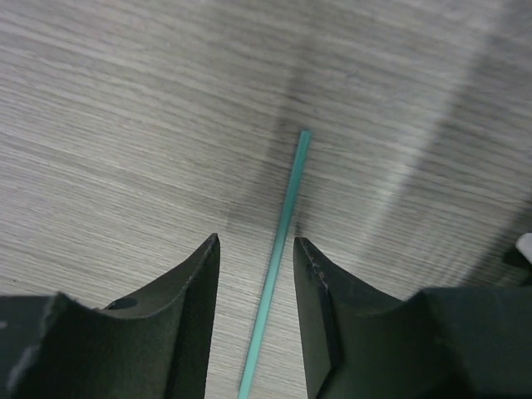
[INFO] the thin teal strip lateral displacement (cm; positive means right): 0.4
